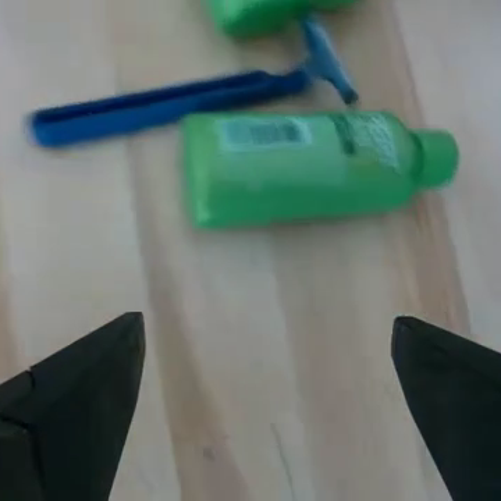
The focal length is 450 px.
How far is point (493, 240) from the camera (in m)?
0.191
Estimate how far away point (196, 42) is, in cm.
17.1
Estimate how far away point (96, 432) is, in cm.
7.8
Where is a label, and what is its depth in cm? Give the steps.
Location: (248, 134)
Opposite edges: (219, 134), (311, 134)
Size in pixels = 311 - 219 = 92 px
Physical size: about 3.0 cm
Distance from the camera = focal length * physical size / size in pixels = 450 * 3.0 / 92 = 14.7 cm
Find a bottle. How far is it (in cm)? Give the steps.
Location: (279, 167)
Opposite edges: (319, 114), (323, 216)
Size in pixels = sqrt((323 - 319)^2 + (216 - 114)^2) = 102 px
Physical size: about 3.4 cm
Distance from the camera = focal length * physical size / size in pixels = 450 * 3.4 / 102 = 15.0 cm
